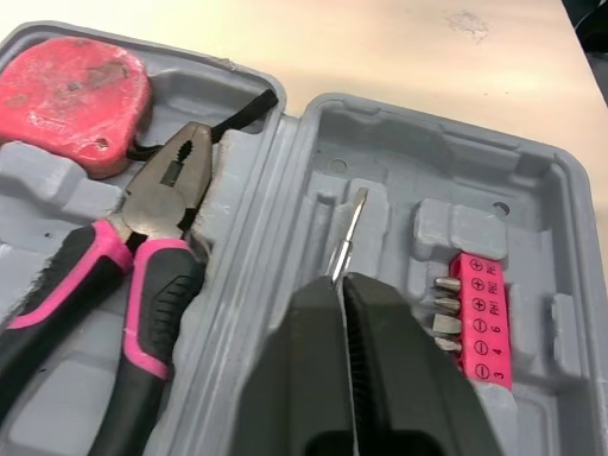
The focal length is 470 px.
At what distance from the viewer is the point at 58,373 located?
143mm

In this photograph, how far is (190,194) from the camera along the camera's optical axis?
0.171m

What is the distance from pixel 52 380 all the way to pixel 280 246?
0.272 feet

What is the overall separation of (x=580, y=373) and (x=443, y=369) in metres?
0.116

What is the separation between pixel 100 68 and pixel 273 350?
0.168 m

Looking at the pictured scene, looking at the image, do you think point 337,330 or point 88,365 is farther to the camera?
point 88,365

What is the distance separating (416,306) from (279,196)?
65 millimetres

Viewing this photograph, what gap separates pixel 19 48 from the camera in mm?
201

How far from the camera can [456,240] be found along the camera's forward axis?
0.569ft

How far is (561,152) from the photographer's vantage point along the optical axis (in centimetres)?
20.1

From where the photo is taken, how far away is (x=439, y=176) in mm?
213

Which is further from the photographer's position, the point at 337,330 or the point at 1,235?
the point at 1,235

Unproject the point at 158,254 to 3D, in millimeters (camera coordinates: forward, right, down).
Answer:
(152, -47, 9)

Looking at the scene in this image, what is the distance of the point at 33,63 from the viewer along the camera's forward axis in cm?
19.3

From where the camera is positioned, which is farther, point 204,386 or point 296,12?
point 296,12

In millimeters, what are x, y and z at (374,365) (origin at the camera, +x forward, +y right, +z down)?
(67, 10, 20)

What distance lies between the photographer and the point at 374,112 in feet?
0.665

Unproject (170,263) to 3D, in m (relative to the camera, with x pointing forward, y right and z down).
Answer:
(0.151, -0.043, 0.011)

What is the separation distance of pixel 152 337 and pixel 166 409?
0.069ft

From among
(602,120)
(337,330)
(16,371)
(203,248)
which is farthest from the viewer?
(602,120)

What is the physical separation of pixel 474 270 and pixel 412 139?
67 mm

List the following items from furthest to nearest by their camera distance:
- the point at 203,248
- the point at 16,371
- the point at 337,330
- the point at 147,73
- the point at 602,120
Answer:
the point at 602,120 > the point at 147,73 > the point at 203,248 > the point at 16,371 > the point at 337,330

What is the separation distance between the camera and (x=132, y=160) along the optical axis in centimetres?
19.0
